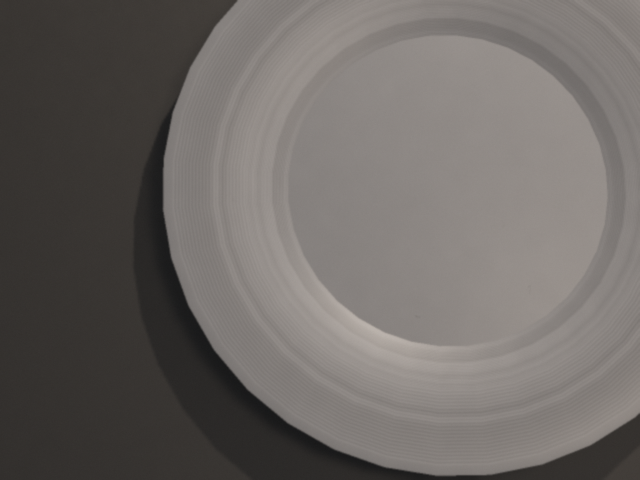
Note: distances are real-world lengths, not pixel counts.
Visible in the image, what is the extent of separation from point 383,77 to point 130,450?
0.517 feet

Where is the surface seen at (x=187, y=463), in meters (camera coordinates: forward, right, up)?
(0.328, -0.045, -0.076)

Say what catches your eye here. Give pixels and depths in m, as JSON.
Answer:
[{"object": "plate", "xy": [418, 222], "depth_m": 0.338}]

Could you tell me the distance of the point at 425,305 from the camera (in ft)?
1.093

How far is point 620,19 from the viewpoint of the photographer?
13.46 inches

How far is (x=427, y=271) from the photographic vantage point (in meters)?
0.335

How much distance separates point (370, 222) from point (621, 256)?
0.087m

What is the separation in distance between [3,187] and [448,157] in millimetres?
159

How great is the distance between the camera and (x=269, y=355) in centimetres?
32.2

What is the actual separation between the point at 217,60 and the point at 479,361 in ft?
0.452

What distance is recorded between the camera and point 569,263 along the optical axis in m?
0.335

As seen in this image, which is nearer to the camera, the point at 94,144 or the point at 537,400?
the point at 537,400

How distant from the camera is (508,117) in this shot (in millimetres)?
345

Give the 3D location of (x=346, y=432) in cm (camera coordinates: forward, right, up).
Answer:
(31.6, 0.9, -6.3)

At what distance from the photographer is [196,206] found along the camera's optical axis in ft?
1.084

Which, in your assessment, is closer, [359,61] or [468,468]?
[468,468]

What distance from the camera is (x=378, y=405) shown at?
320 mm
